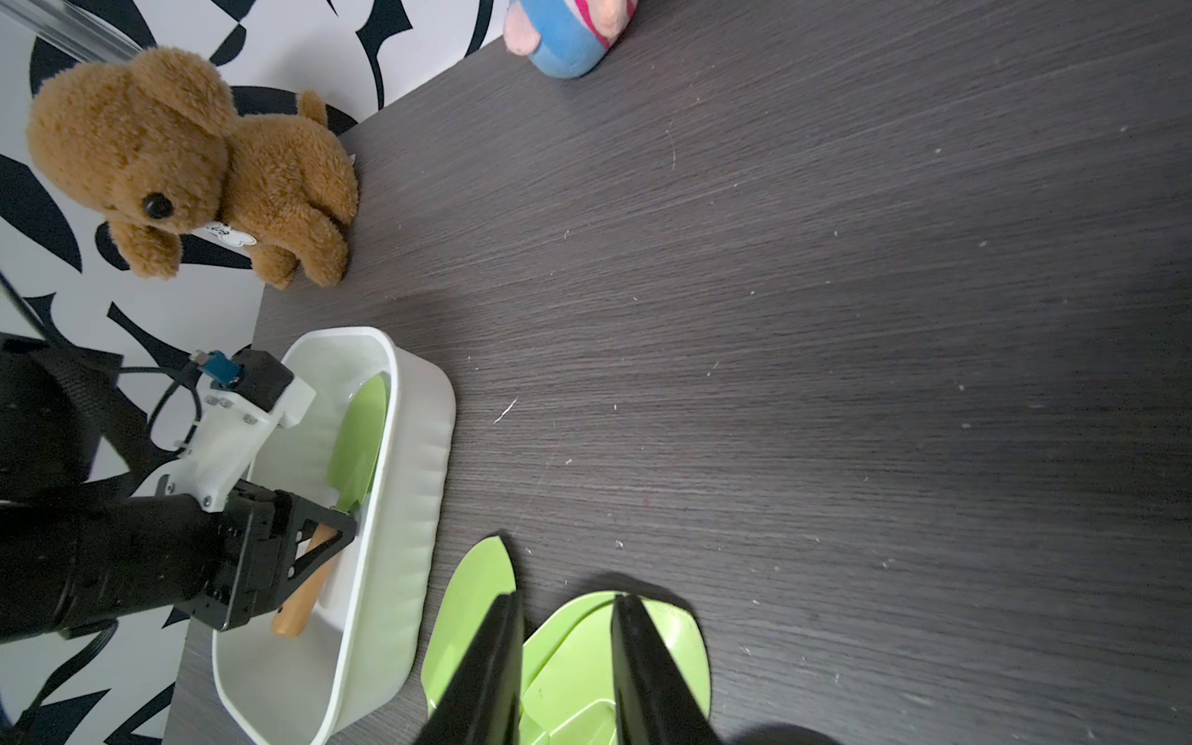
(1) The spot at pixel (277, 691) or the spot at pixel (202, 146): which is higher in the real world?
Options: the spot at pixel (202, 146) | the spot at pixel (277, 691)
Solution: the spot at pixel (202, 146)
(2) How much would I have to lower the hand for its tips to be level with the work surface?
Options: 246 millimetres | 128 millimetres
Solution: 128 millimetres
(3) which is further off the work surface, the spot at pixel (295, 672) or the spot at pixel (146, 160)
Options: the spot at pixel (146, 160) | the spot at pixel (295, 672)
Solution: the spot at pixel (146, 160)
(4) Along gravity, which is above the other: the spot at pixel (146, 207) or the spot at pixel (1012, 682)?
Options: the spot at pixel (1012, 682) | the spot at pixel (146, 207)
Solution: the spot at pixel (146, 207)
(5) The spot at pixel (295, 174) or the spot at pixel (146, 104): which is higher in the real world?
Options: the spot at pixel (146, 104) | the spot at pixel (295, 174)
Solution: the spot at pixel (146, 104)
